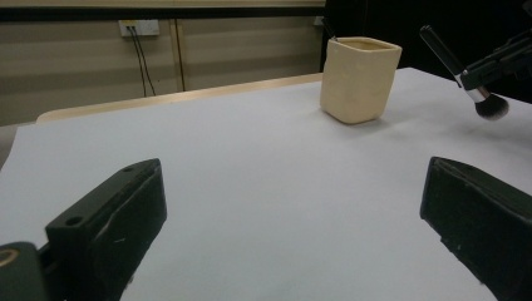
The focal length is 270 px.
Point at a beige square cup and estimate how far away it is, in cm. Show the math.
Position in the image: (363, 58)
Edge pixels: (324, 75), (391, 85)
Size in pixels = √((391 - 324)² + (85 - 75)²) = 68 px
Physical size ≈ 9.5 cm
Distance = focal length × physical size / size in pixels = 270 × 9.5 / 68 = 37.7 cm
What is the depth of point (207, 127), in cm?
38.0
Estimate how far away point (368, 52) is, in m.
0.341
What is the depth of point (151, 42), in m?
1.348
